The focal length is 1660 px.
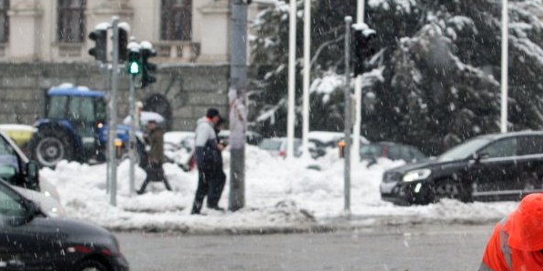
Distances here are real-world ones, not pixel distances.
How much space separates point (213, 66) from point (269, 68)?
238 cm

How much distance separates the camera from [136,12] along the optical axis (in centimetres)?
5767

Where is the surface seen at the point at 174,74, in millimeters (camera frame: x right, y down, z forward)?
(-3258, -2059, 55844)

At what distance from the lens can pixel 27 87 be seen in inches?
2329

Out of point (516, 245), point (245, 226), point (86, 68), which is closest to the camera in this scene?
point (516, 245)

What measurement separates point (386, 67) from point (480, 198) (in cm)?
2076

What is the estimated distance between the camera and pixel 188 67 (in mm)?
55631

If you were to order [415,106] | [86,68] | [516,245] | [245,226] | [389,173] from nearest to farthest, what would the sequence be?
[516,245] → [245,226] → [389,173] → [415,106] → [86,68]

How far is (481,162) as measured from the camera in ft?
95.3

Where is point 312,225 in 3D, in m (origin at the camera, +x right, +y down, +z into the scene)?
(0.62, 1.35, 25.05)

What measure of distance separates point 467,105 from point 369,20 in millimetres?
3869

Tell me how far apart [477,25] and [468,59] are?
3.51ft

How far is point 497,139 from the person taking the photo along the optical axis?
29.3 metres

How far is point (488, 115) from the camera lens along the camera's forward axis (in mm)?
49571

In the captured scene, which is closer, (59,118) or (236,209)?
(236,209)

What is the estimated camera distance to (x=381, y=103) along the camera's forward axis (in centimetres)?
4930

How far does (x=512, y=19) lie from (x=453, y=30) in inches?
81.9

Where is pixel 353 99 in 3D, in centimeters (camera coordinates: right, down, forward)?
(156, -69, 3165)

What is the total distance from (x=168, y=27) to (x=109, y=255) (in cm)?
4457

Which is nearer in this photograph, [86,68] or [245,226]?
[245,226]

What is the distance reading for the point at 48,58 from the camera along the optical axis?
196 feet

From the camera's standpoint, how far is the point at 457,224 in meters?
26.0

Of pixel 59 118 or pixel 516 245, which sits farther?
pixel 59 118
